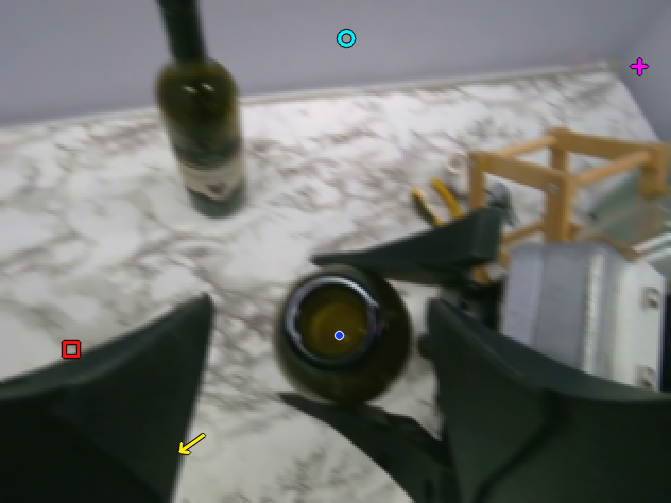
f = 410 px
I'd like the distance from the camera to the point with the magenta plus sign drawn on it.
78.2 centimetres.
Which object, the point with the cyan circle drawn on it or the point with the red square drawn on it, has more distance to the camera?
The point with the cyan circle drawn on it.
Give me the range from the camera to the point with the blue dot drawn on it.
20.5 centimetres.
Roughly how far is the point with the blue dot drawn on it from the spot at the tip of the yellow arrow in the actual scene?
9.9 centimetres.
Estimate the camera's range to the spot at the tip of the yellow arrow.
12.0 centimetres.
